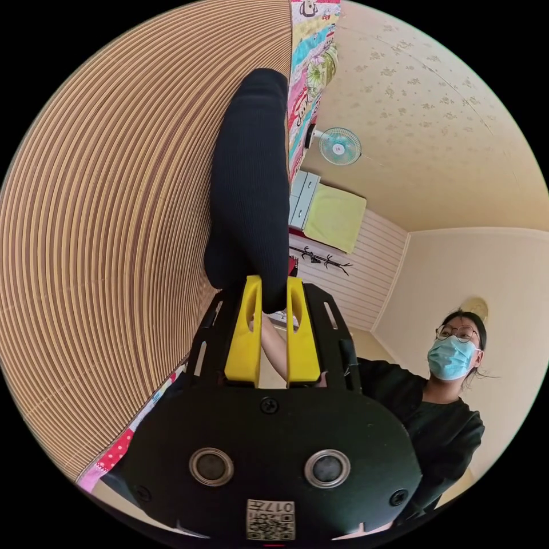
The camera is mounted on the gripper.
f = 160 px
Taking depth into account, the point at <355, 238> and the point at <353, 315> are 4.9 ft apart.
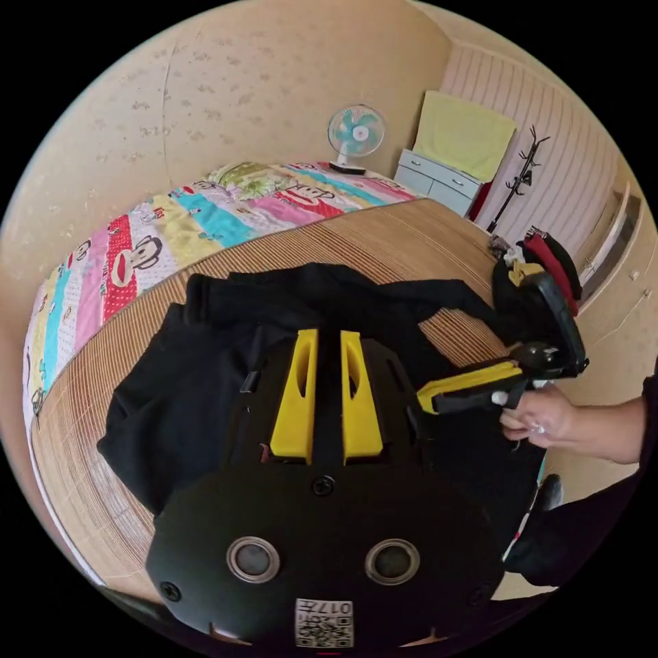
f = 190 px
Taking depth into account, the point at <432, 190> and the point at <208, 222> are 6.7 ft apart.
